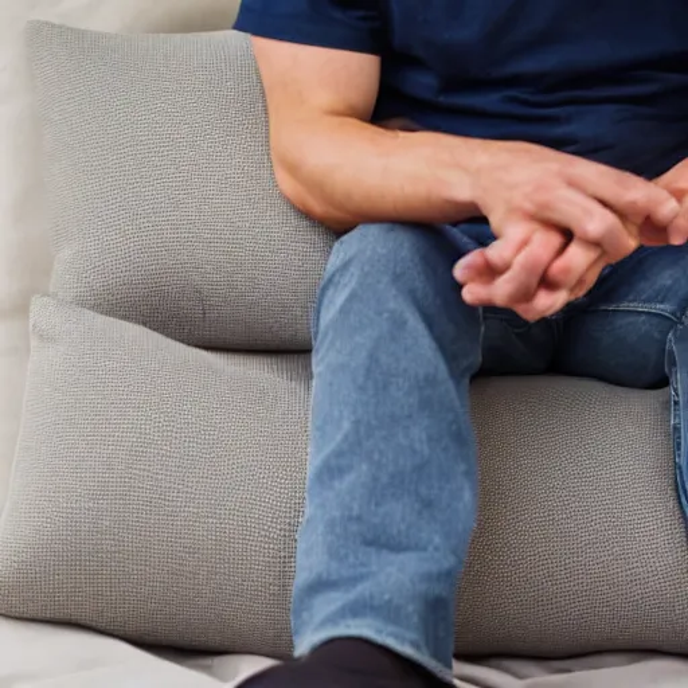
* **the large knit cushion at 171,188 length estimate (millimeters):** 450
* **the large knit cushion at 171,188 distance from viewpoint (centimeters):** 203
